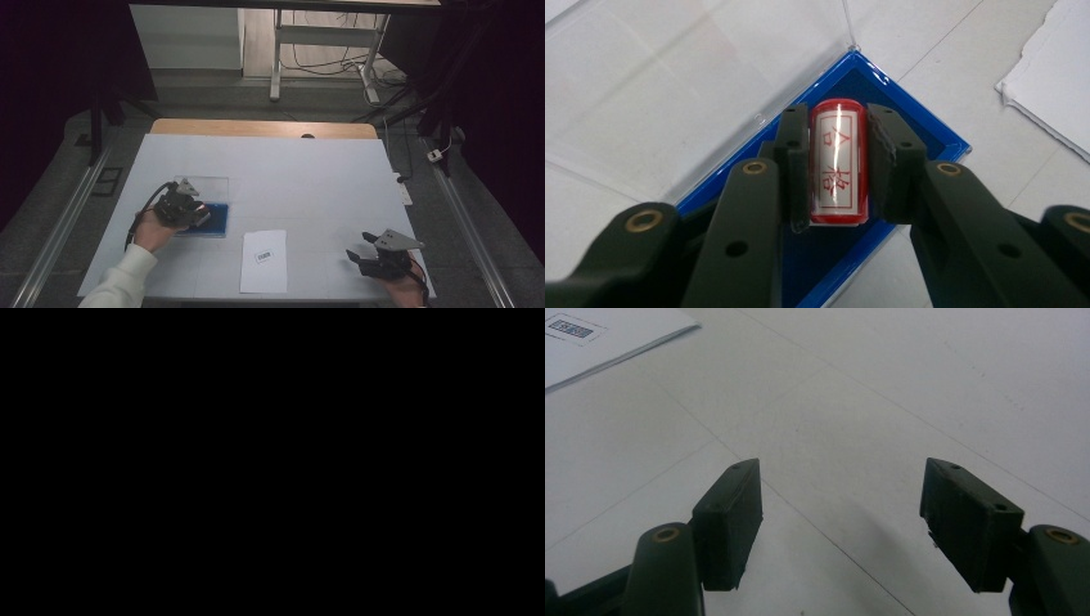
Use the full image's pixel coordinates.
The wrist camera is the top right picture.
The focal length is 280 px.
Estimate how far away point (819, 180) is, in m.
0.10
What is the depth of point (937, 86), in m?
0.17
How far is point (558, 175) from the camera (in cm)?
16.0
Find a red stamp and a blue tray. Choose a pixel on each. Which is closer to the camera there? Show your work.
Red stamp: at (838, 168), depth: about 10.3 cm
Blue tray: at (931, 137), depth: about 14.5 cm
Depths: 10.3 < 14.5
Closer: red stamp
